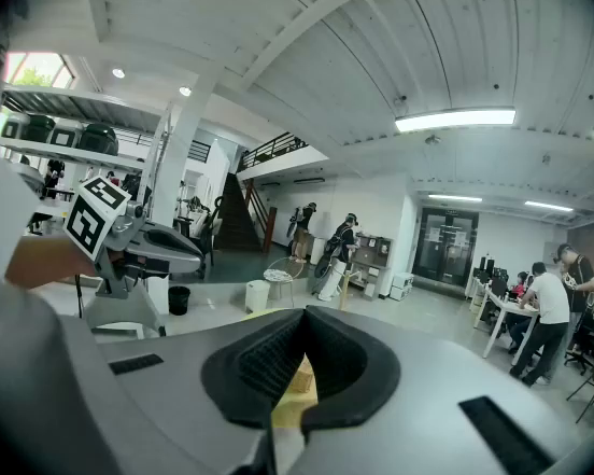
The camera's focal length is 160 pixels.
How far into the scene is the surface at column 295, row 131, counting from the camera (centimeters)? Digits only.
225.9

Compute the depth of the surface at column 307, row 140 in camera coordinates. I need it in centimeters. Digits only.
246.8

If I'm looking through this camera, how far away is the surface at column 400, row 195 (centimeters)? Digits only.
304.4

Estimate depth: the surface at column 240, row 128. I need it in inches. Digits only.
249.0

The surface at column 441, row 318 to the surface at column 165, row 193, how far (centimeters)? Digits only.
467.1

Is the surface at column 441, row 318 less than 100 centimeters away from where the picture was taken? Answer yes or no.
no

